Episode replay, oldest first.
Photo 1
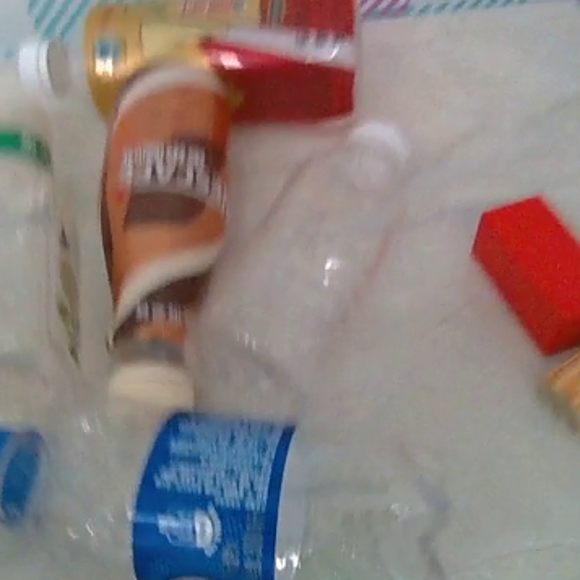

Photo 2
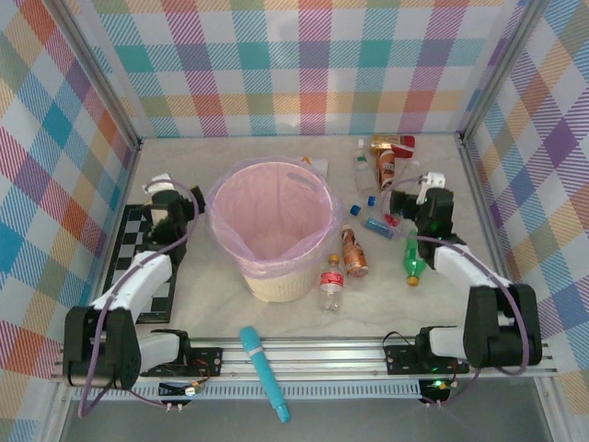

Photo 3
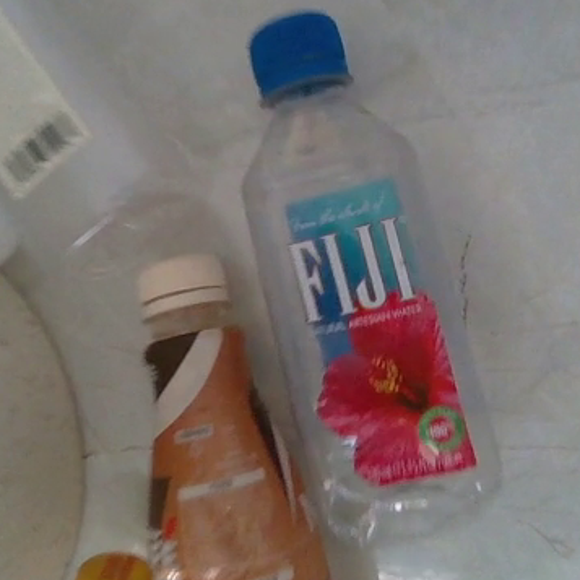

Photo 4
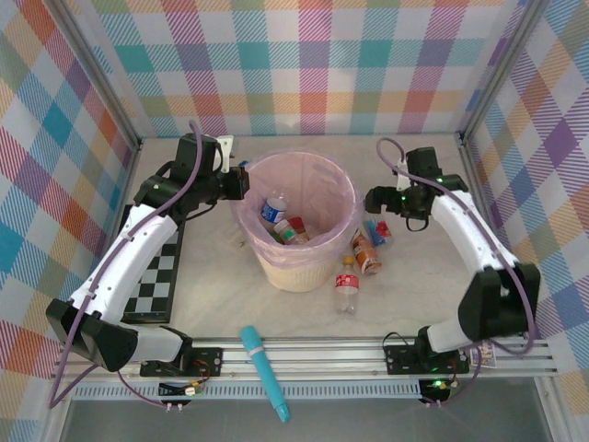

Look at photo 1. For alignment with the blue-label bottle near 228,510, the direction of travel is left.
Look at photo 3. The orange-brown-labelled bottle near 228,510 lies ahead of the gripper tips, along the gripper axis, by 7.5 centimeters.
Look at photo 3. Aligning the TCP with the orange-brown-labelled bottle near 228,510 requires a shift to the left.
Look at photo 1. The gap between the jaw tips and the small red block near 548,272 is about 19.6 centimeters.
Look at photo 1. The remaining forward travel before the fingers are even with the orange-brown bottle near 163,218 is 16.6 centimeters.
